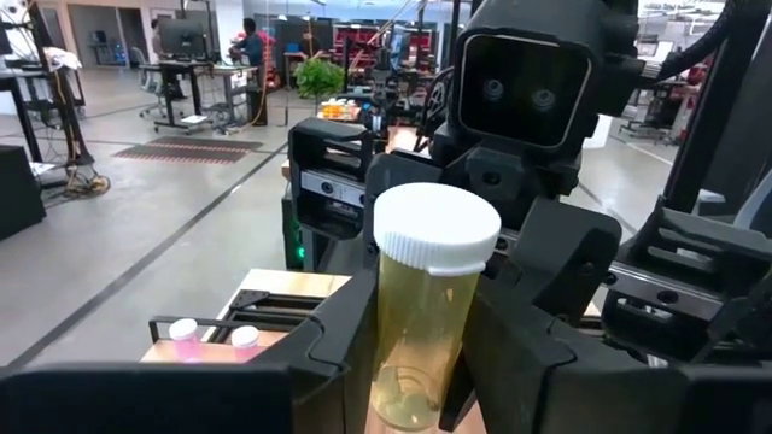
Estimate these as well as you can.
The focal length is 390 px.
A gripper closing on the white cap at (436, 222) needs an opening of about 1 in.
